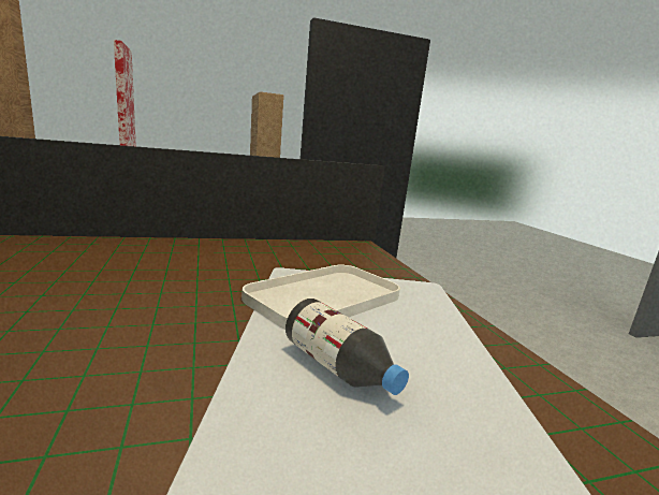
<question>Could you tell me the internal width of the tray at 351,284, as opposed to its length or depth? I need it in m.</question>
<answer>0.160 m.</answer>
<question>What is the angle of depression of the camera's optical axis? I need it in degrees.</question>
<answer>15°.</answer>
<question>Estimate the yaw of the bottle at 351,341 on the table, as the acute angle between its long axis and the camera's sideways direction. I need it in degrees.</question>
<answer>49°.</answer>
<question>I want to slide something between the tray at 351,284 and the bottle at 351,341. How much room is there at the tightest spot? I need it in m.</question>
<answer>0.023 m.</answer>
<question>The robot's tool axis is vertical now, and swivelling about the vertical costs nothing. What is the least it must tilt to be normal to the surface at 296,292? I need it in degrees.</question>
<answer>0°.</answer>
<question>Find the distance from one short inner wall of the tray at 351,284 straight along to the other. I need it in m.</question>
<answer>0.272 m.</answer>
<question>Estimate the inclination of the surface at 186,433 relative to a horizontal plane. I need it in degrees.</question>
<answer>0°.</answer>
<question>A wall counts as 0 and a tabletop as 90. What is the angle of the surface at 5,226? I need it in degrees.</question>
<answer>0°.</answer>
